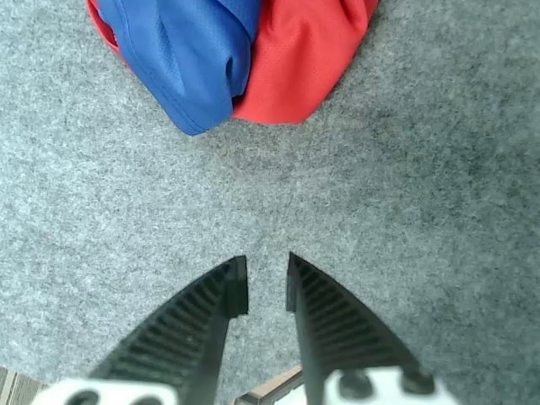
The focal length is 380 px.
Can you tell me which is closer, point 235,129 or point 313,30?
point 313,30

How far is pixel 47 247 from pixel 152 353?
0.645 feet

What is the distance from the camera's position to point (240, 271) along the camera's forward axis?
0.419 ft

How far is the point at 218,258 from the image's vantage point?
0.778ft

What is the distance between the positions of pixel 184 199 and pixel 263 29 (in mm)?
111

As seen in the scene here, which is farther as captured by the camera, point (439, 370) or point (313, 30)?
point (439, 370)

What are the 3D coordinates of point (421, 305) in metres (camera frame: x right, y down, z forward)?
(0.091, 0.061, 0.228)

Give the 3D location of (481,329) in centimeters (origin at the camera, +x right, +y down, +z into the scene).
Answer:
(12.7, 7.5, 22.8)

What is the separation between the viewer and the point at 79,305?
0.825 ft

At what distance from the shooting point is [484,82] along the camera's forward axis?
0.208 m

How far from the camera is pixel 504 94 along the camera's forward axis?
0.208 meters

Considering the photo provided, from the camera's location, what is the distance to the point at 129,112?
0.229m

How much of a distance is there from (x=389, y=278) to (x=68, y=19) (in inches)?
9.56

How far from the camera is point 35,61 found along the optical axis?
230 millimetres

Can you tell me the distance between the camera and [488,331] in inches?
8.96

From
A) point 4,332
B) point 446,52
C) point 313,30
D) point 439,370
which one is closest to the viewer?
point 313,30

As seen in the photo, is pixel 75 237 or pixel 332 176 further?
pixel 75 237

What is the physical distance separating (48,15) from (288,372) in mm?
260

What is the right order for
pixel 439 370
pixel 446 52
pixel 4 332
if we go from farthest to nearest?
pixel 4 332 > pixel 439 370 > pixel 446 52

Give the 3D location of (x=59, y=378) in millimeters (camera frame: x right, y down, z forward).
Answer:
(-143, 119, 260)

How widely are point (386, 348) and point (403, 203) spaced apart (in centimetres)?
14.5

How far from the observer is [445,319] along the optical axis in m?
0.228
